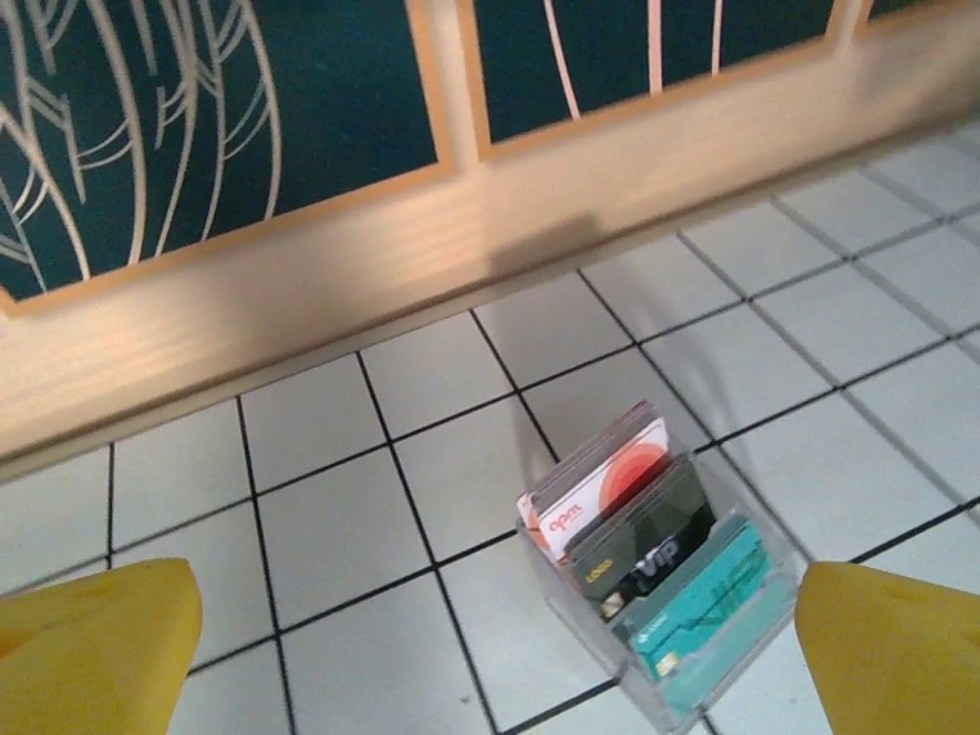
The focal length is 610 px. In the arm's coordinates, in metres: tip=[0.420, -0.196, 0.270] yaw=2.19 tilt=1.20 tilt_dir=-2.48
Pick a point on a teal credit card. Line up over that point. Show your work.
Teal credit card: at (737, 596)
Going straight down, the gripper lands: below the picture
Offset right in the picture ≈ 0.103 m
Offset up in the picture ≈ 0.084 m
Picture right, in the arm's axes = (cos(yaw), sin(yaw)) = (cos(2.19), sin(2.19)) = (-0.580, 0.814)
Picture up, in the arm's axes = (-sin(yaw), cos(yaw)) = (-0.814, -0.580)
Move = offset right × picture right + offset up × picture up = 0.103 × (-0.580, 0.814) + 0.084 × (-0.814, -0.580) = (-0.128, 0.035) m
New position = tip + move = (0.420, -0.196) + (-0.128, 0.035) = (0.292, -0.161) m
Distance to move = √((-0.128)² + 0.035²) = 0.133 m
Already lined up (within 0.02 m)? 0.133 ≥ 0.02, so no
